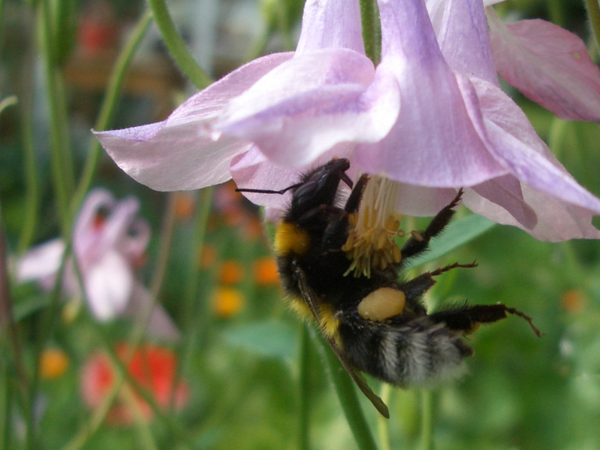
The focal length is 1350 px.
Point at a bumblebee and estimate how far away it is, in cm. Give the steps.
Pixel: (371, 290)
Opposite edges: (284, 191), (456, 372)
Size in the image = sqrt((456 - 284)^2 + (372 - 191)^2) = 250 px
Physical size ≈ 2.4 cm
Depth = focal length * physical size / size in the image = 1350 * 2.4 / 250 = 13.0 cm
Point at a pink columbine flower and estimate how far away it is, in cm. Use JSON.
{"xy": [375, 106], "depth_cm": 10.0}
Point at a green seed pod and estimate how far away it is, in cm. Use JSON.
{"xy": [68, 2], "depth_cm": 18.0}
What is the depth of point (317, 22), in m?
0.107
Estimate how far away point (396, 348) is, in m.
0.125
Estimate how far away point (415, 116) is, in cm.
10.0
